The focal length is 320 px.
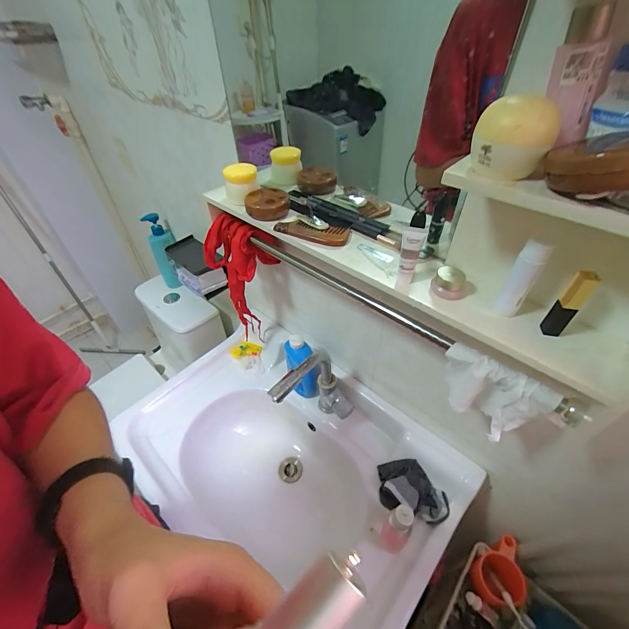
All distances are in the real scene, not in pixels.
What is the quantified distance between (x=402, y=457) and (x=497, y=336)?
0.452 metres

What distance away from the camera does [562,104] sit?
0.264 meters

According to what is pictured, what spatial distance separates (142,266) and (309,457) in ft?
4.646

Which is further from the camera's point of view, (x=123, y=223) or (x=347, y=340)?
(x=123, y=223)

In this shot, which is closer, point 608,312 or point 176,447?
point 608,312

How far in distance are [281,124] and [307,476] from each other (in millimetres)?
2219

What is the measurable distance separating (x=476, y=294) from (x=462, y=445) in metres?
0.397

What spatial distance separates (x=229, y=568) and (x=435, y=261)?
0.402m

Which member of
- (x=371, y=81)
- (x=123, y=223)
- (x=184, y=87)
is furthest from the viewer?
(x=371, y=81)

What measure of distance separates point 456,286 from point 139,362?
1.356m

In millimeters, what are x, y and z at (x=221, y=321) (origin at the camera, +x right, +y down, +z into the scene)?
(-341, 26, 1169)

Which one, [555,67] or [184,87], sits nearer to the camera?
[555,67]

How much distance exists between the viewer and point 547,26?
11.12 inches

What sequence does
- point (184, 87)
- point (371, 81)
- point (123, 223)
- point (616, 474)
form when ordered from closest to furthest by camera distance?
point (616, 474) < point (184, 87) < point (123, 223) < point (371, 81)

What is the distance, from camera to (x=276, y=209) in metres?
0.527

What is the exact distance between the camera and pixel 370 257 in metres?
0.451

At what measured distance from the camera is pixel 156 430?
778 mm

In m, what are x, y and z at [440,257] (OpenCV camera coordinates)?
(0.176, -0.080, 0.441)

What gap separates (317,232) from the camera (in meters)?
0.484

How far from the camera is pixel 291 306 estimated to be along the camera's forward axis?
0.829 metres

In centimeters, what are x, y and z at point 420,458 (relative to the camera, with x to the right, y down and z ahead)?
(22.6, 30.7, 67.6)

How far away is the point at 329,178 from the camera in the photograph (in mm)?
597

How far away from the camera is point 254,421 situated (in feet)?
2.785
